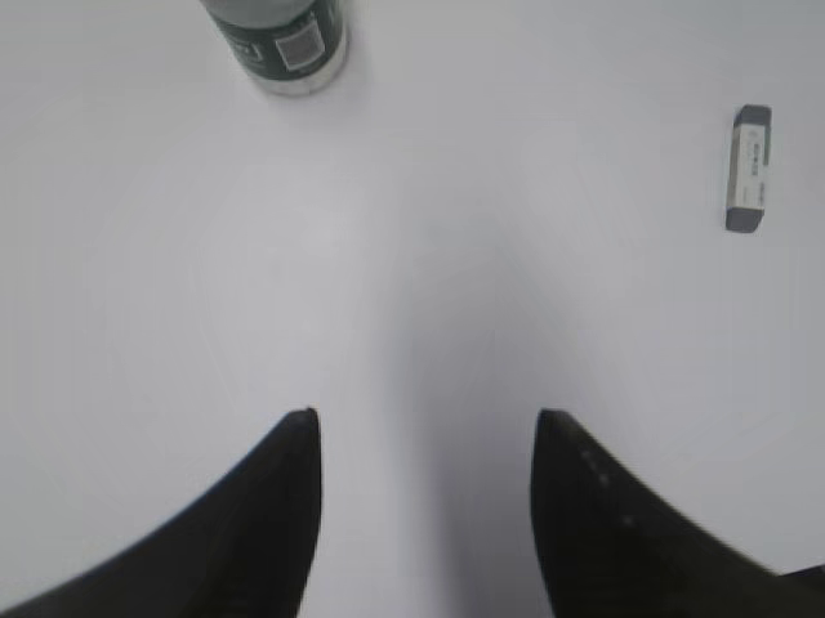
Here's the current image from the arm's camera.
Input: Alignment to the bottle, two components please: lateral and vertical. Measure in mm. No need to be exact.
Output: 60 left; 72 up
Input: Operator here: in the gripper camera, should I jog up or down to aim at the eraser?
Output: up
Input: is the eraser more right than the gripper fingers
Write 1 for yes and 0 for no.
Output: 1
